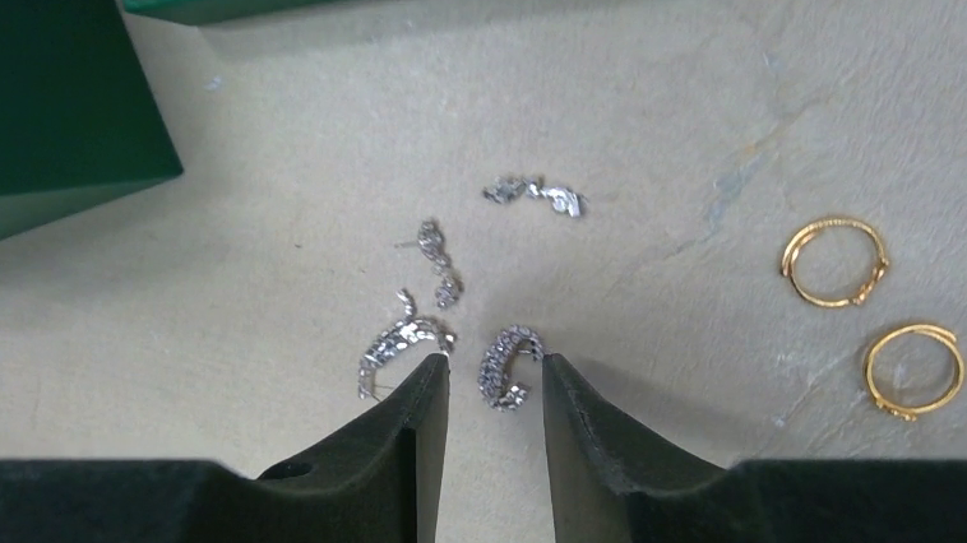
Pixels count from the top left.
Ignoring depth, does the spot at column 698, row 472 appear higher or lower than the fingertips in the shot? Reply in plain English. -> The spot at column 698, row 472 is lower in the shot.
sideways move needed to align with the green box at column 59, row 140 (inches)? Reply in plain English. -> The lateral move that lines the hand up with the green box at column 59, row 140 is 4.5 inches left.
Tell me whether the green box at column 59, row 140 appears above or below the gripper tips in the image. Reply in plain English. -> The green box at column 59, row 140 appears above the gripper tips in the image.
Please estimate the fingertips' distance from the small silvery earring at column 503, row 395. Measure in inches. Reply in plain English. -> Measured at the fingertips, my distance to the small silvery earring at column 503, row 395 is 1.0 inches.
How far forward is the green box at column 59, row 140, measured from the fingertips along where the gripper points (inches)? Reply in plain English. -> Measured along the approach axis, the fingertips are short of the green box at column 59, row 140 by 1.7 inches.
